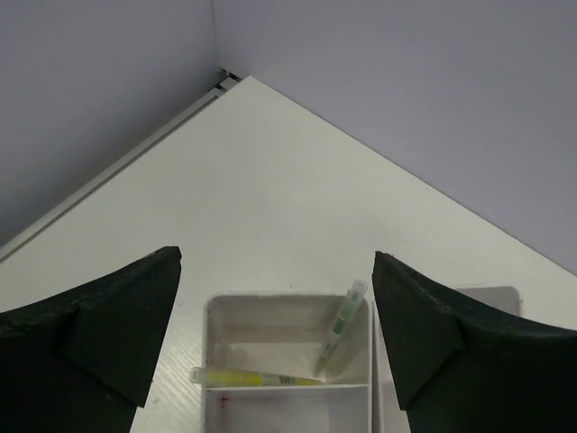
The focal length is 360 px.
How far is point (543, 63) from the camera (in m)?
0.269
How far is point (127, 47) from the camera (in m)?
0.368
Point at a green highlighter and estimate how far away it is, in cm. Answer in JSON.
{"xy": [355, 295], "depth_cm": 20.8}
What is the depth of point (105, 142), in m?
0.412
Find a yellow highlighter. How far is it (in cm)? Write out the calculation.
Position in the image: (213, 378)
Endpoints: (190, 375), (311, 386)
Size in pixels = sqrt((311 - 190)^2 + (386 - 375)^2) = 121 px
Real size ≈ 6.7 cm
Distance from the camera = focal length * real size / size in pixels = 360 * 6.7 / 121 = 19.9 cm
